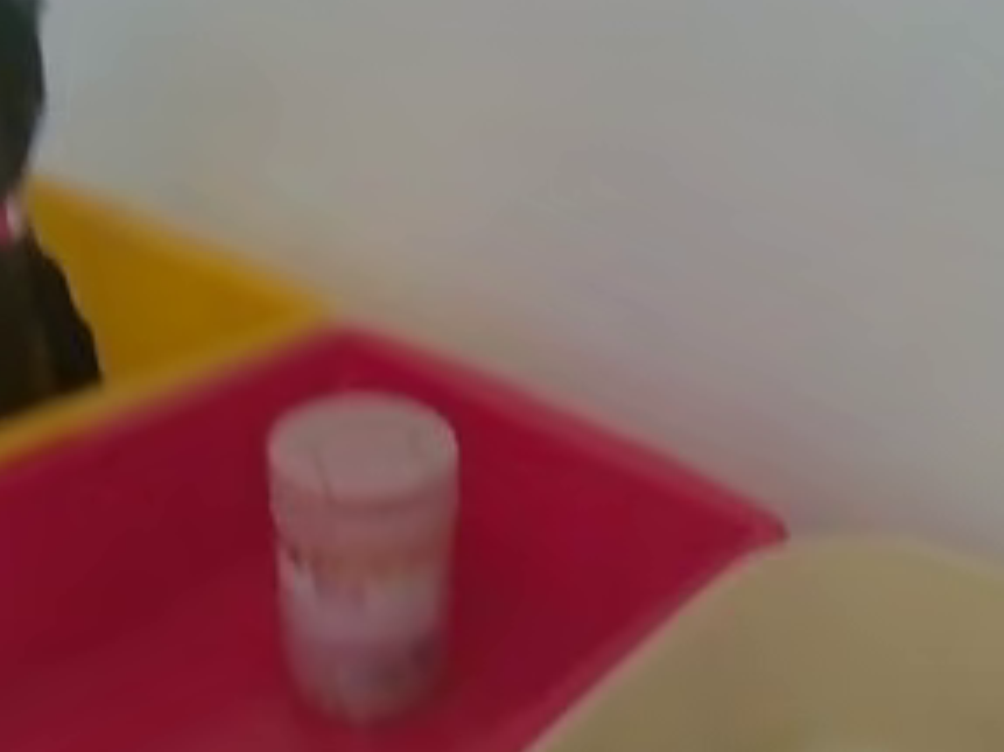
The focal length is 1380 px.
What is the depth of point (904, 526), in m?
0.423
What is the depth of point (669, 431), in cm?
45.9
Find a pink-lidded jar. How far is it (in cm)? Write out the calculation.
Pixel: (365, 466)
Edges: (363, 393), (363, 718)
Size in the image = 718 - 393 = 325 px
Actual size ≈ 8.9 cm
Depth = focal length · actual size / size in the image = 1380 · 8.9 / 325 = 37.8 cm
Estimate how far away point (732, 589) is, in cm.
34.3
